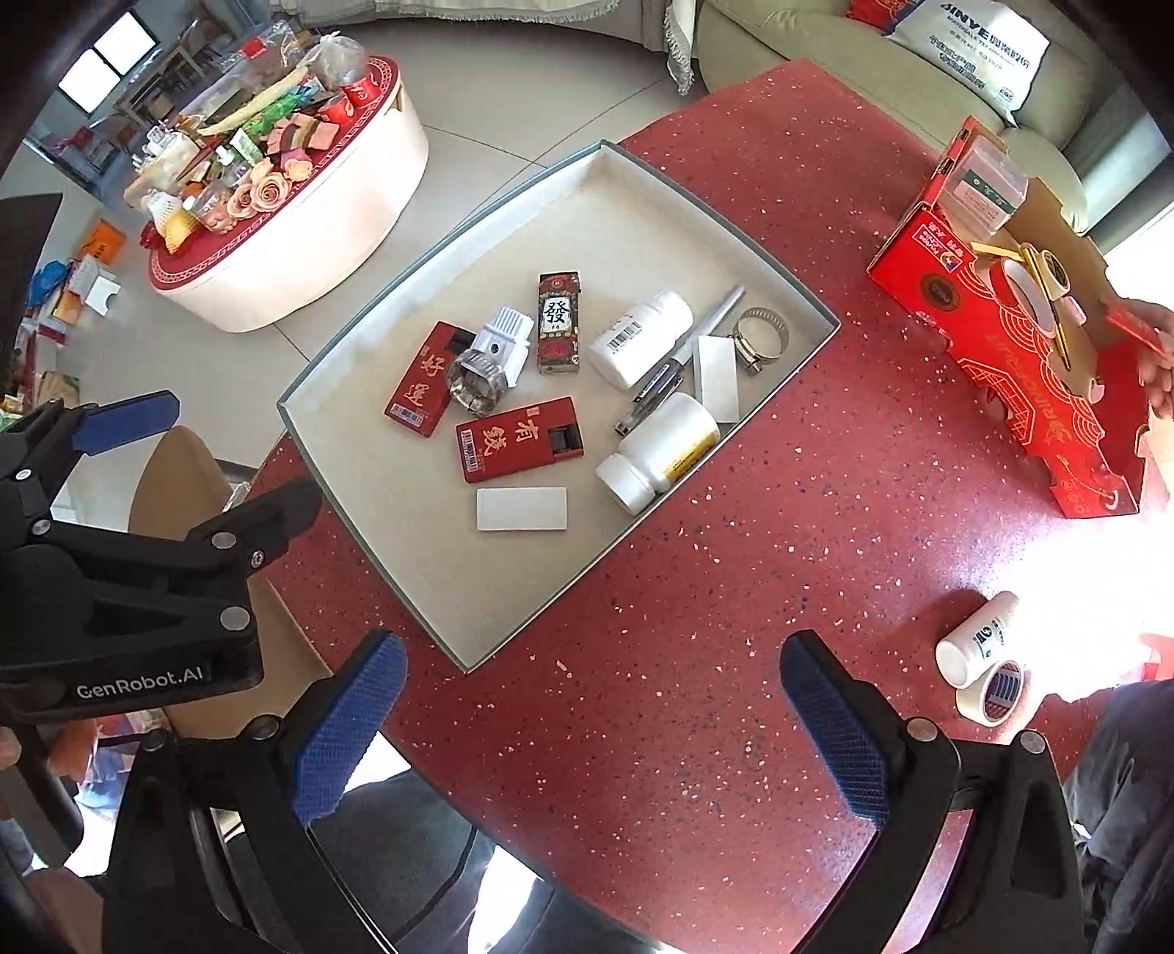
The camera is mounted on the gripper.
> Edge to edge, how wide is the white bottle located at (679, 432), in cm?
3.4
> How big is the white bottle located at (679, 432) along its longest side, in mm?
64
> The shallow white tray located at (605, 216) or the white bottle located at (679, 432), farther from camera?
shallow white tray
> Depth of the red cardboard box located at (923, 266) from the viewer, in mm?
212
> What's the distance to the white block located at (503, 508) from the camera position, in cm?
25.3
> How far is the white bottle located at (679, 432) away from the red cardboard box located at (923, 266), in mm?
217
